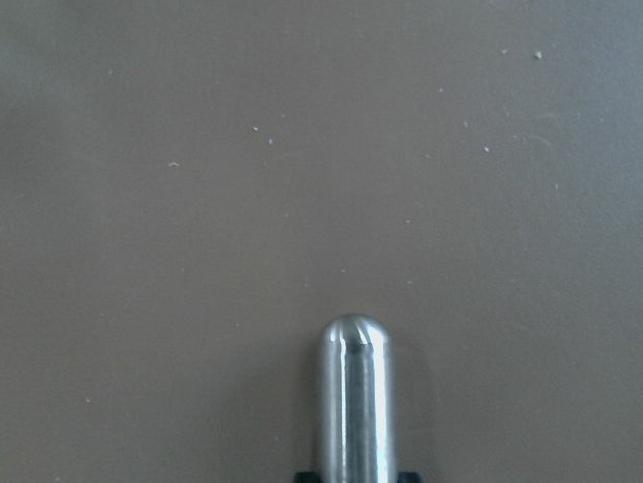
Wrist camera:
point (316, 142) depth value (millimetres): 172
point (354, 175) camera depth (millimetres): 171
point (148, 397) distance from lens (millimetres): 161
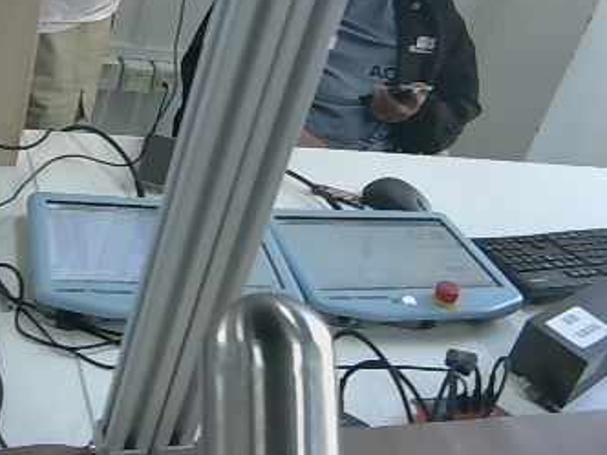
point (48, 318) depth value (millimetres): 859
point (456, 125) camera depth (millimetres): 1874
point (121, 201) distance from lens (millimetres): 1027
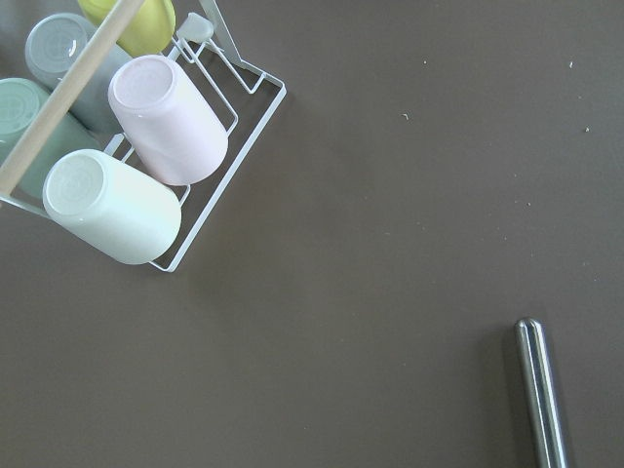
point (180, 442) depth value (millimetres): 433
point (130, 328) camera depth (millimetres): 458
point (3, 411) distance from lens (millimetres): 456
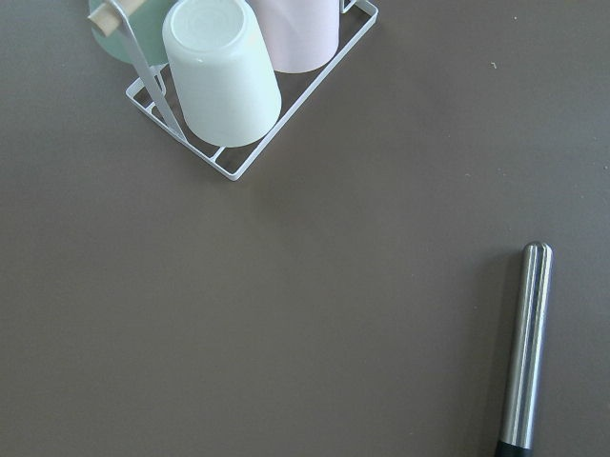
point (108, 366) depth value (millimetres): 375
point (5, 336) camera depth (millimetres): 377
point (50, 205) distance from lens (millimetres): 404
